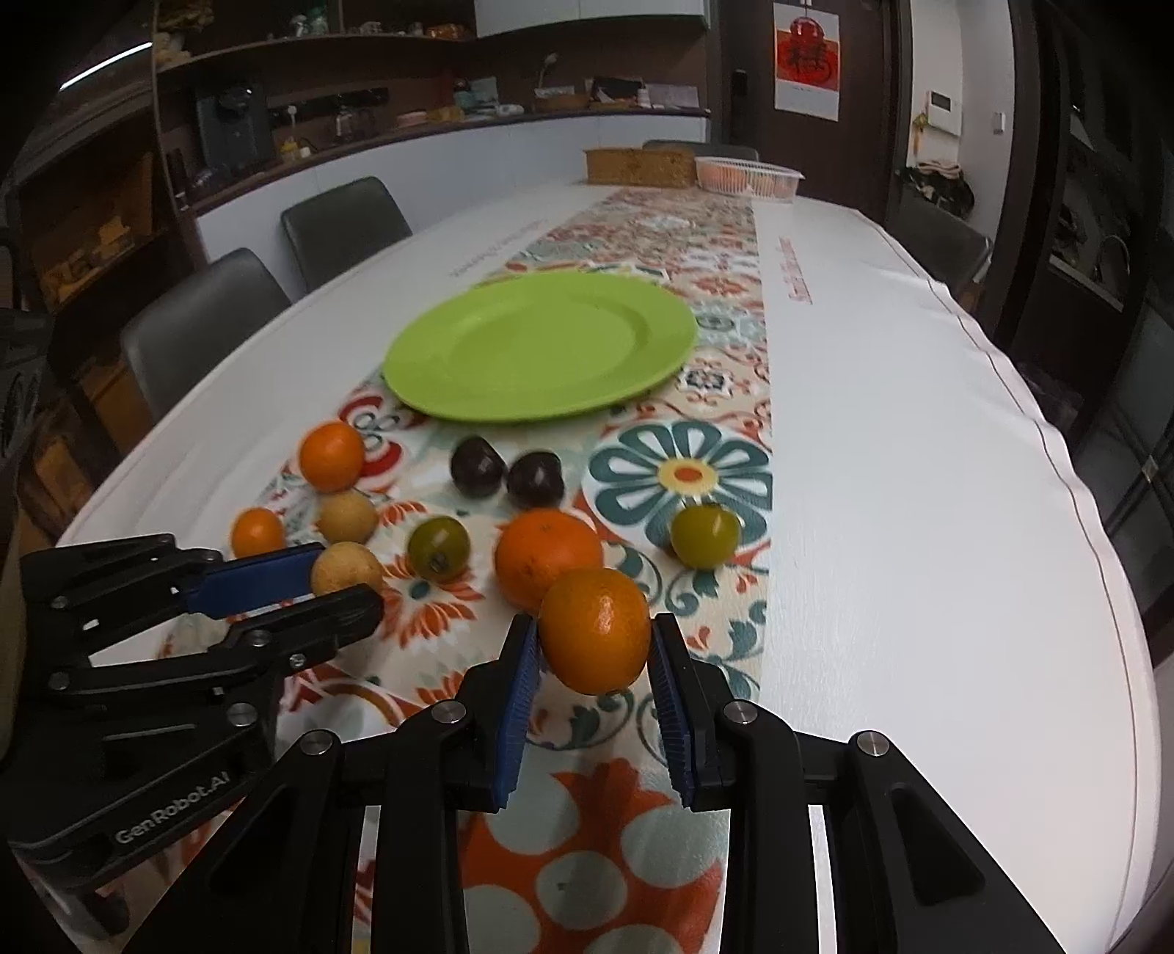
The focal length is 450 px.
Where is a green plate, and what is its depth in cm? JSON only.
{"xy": [556, 343], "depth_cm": 30.8}
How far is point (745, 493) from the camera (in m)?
0.211
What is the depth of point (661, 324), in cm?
30.0
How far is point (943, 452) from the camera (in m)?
0.227
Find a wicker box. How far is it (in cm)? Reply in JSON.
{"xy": [609, 166], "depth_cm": 87.1}
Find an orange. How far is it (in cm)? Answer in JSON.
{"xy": [593, 621], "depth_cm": 10.9}
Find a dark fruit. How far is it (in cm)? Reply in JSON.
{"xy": [536, 475], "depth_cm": 19.8}
